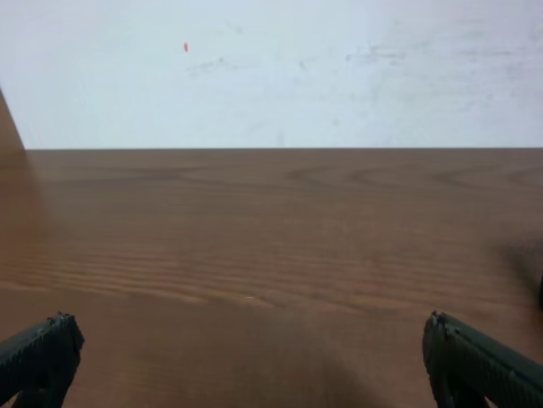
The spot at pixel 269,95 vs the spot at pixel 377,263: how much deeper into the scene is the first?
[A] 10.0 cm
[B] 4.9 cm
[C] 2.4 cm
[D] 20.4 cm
[D] 20.4 cm
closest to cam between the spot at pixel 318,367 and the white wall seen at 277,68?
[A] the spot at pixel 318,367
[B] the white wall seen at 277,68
[A] the spot at pixel 318,367
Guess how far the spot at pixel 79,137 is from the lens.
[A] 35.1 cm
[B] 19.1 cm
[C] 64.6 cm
[C] 64.6 cm
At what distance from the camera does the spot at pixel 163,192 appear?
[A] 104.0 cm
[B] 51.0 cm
[B] 51.0 cm
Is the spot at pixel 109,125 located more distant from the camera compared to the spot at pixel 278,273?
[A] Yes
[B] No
[A] Yes
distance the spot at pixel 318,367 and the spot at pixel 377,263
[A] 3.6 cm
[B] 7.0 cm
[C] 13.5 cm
[C] 13.5 cm
